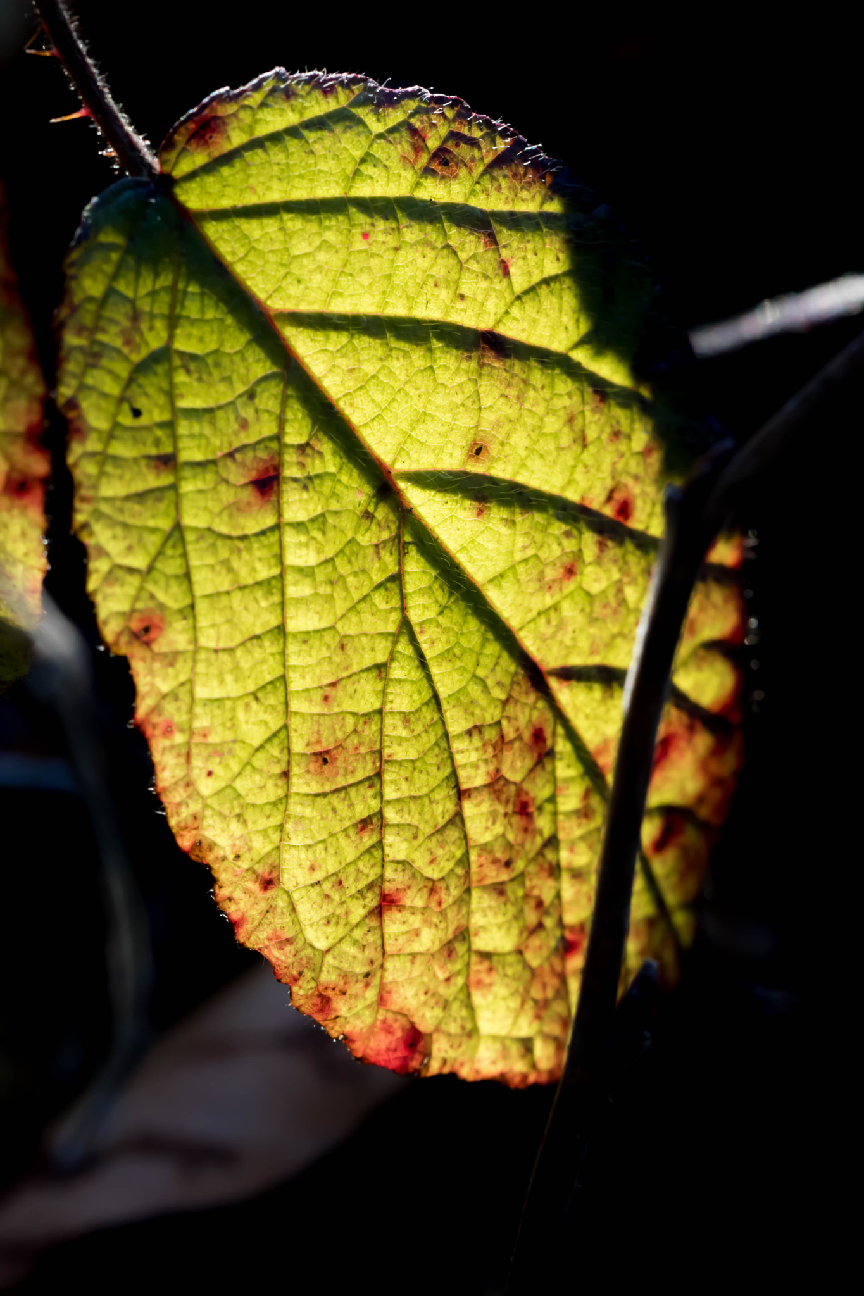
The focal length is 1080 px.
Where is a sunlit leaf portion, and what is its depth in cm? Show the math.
Pixel: (387, 554)
Opposite edges: (279, 71), (512, 1083)
Apparent span = √((512 − 279)² + (1083 − 71)²) = 1038 px
Physical span ≈ 6.5 cm
Distance = focal length × physical span / apparent span = 1080 × 6.5 / 1038 = 6.8 cm
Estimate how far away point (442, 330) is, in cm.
6.8
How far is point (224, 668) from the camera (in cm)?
6.5
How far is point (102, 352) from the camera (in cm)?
6.1
